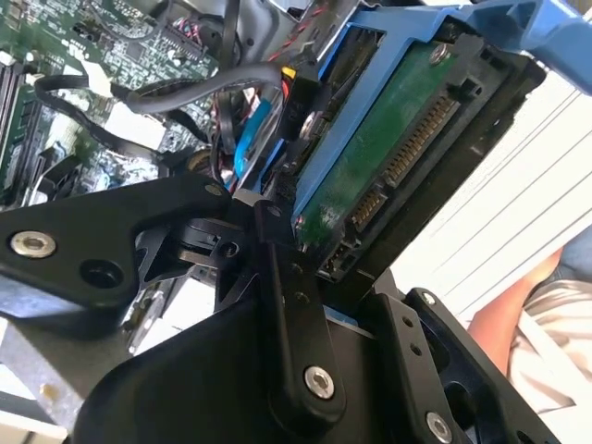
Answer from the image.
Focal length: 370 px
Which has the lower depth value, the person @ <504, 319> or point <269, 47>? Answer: Point <269, 47>
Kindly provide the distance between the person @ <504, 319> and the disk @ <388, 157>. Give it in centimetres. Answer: ~64.0 centimetres
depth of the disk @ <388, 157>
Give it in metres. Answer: ~0.095 metres
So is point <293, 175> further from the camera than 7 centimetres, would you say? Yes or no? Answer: Yes
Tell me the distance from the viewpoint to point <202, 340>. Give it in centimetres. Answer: ~7.0 centimetres
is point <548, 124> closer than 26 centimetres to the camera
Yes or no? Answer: No
